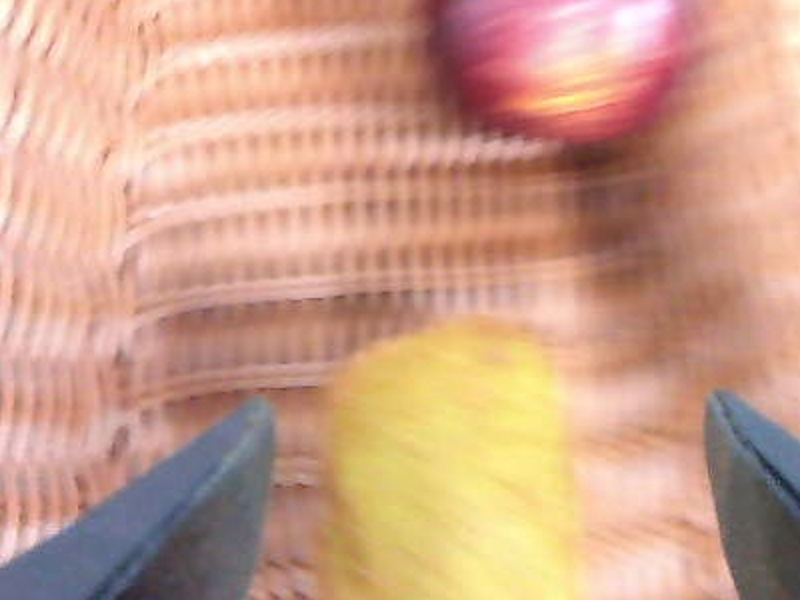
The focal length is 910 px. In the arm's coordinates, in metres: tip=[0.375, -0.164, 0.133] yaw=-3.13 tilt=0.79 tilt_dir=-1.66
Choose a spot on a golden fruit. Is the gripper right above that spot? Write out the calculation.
Golden fruit: pixel (449, 505)
Where the gripper would land: (472, 472)
Offset right in the image ~ -0.004 m
Offset up in the image ~ -0.005 m
Image right, in the arm's axes = (cos(yaw), sin(yaw)) = (cos(-3.13), sin(-3.13)) = (-1.000, -0.012)
Image up, in the arm's axes = (-sin(yaw), cos(yaw)) = (0.012, -1.000)
Move = offset right * image right + offset up * image up = -0.004 * (-1.000, -0.012) + (-0.005) * (0.012, -1.000) = (0.004, 0.005) m
Goal = tip + move = (0.375, -0.164) + (0.004, 0.005) = (0.379, -0.159) m
Length of the move = sqrt(0.004**2 + 0.005**2) = 0.006 m
Lined up (within 0.02 m)? 0.006 < 0.02, so yes
